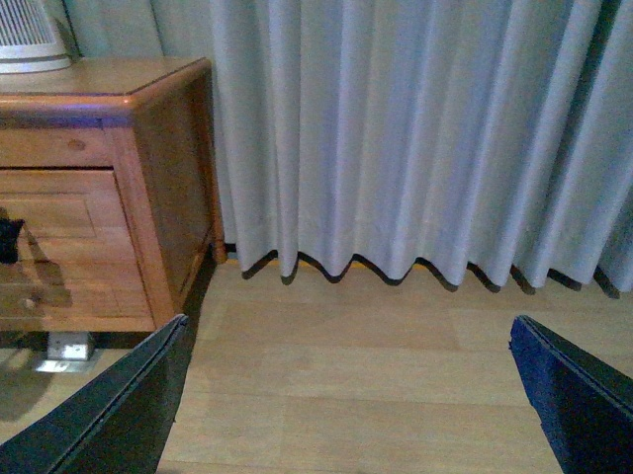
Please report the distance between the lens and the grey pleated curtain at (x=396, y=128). Its depth is about 80.7 centimetres.
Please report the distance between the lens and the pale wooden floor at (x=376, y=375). Its depth is about 75.1 centimetres.
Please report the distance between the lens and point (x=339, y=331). Its depth is about 85.0 centimetres.
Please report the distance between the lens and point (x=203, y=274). Its depth is about 102.9 centimetres.
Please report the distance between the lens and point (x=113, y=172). Its depth is about 53.6 centimetres.
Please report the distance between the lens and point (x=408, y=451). Its depth is about 62.3 centimetres.
